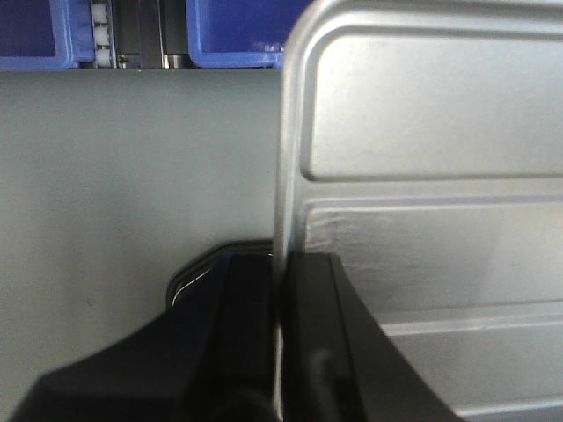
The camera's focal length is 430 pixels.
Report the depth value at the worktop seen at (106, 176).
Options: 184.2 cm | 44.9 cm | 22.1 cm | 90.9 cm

90.9 cm

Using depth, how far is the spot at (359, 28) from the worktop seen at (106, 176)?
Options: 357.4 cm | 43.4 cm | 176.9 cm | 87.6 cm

87.6 cm

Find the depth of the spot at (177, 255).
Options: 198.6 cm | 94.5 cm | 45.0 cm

94.5 cm

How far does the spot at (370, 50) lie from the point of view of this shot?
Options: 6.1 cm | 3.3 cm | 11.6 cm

11.6 cm

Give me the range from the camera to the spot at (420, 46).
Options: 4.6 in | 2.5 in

4.6 in

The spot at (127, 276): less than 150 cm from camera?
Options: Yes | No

Yes

